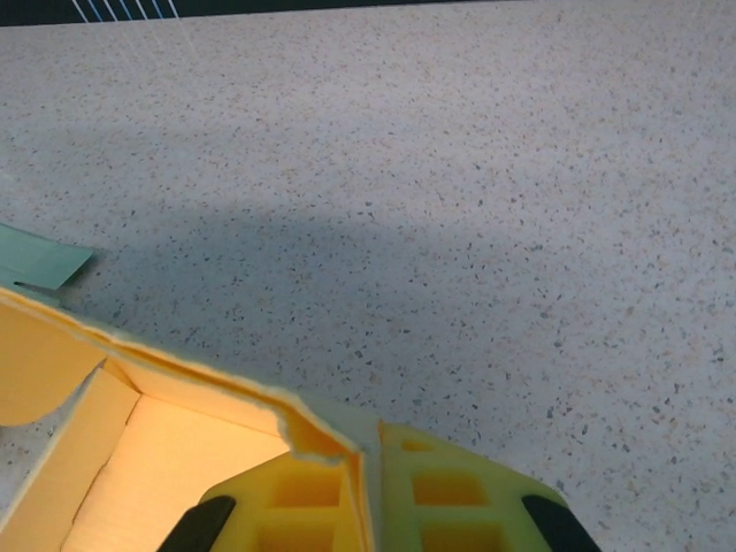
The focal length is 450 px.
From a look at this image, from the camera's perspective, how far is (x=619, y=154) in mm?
294

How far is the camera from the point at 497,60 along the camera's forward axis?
36.4 centimetres

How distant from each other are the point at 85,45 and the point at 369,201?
392 millimetres

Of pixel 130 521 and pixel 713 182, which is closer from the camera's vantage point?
pixel 130 521

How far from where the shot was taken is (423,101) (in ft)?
1.139

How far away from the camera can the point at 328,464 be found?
0.238 feet

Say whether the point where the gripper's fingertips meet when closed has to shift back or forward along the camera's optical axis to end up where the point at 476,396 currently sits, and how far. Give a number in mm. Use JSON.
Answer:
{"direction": "forward", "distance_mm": 128}

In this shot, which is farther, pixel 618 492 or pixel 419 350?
pixel 419 350

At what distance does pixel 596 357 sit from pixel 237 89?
1.138 ft

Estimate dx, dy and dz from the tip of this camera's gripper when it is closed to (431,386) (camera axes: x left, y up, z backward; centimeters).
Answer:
(-3.0, -1.9, -13.3)

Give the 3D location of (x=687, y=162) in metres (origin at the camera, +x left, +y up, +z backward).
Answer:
(-0.202, 0.075, -0.283)

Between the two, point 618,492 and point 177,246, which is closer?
point 618,492

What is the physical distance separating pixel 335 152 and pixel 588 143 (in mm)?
175

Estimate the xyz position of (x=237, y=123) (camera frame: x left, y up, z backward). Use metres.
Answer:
(0.107, 0.127, -0.361)

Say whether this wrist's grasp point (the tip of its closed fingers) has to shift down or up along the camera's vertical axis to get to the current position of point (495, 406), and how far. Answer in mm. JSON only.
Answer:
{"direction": "down", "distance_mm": 26}

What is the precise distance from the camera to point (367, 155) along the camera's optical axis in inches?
12.68

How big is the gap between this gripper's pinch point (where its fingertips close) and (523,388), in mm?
148

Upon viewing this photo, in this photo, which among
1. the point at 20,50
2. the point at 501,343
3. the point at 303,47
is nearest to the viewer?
the point at 501,343

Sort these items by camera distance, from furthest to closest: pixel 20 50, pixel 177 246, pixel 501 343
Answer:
pixel 20 50
pixel 177 246
pixel 501 343

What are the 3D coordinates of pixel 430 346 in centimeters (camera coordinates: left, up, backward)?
(-3.2, -3.5, -23.8)

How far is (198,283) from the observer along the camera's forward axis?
0.915ft

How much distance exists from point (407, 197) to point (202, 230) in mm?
139

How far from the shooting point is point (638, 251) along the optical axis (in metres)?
0.253

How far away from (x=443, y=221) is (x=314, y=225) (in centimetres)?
8.2

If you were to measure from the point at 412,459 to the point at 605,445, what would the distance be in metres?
0.168

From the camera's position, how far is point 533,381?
221 mm

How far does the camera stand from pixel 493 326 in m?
0.239
